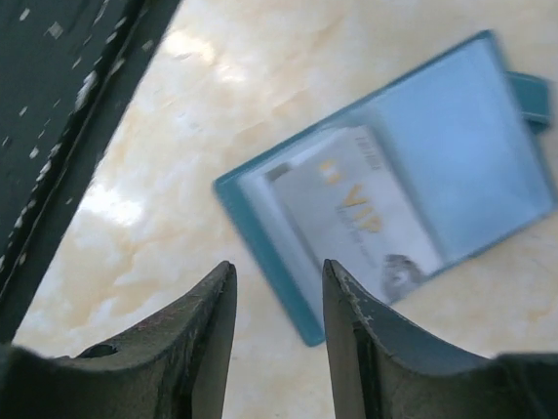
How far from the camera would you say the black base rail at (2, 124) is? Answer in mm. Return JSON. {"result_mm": 197}
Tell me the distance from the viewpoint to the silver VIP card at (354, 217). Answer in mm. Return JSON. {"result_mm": 209}
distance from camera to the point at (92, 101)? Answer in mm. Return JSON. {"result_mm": 201}
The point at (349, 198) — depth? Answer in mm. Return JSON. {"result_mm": 208}
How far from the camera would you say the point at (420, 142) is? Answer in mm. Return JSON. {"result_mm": 206}
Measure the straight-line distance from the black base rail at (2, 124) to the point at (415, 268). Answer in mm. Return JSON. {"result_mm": 211}
